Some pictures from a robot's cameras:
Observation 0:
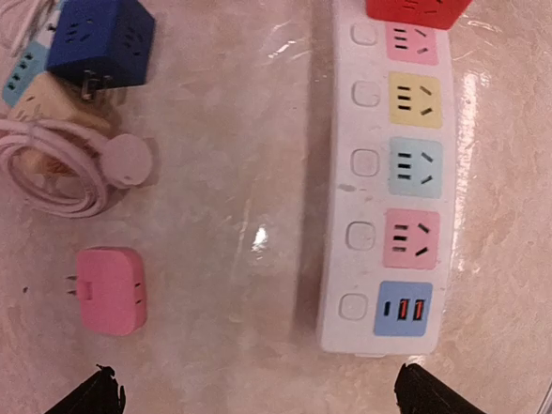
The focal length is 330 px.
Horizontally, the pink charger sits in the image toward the left.
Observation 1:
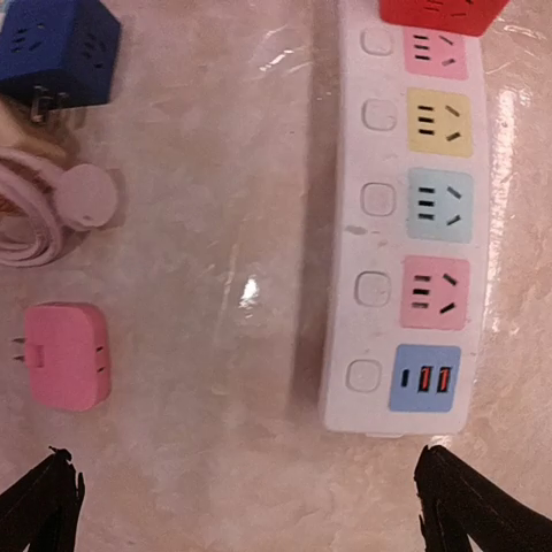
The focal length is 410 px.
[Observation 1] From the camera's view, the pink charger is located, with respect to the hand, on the left.
